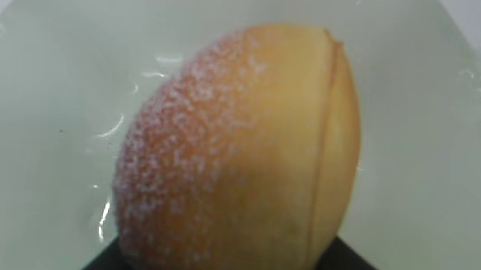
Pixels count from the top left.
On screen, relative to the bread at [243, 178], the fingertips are lower.
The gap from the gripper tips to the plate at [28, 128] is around 10.0 cm.
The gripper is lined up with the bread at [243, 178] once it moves 0.3 cm to the right and 3.3 cm up.
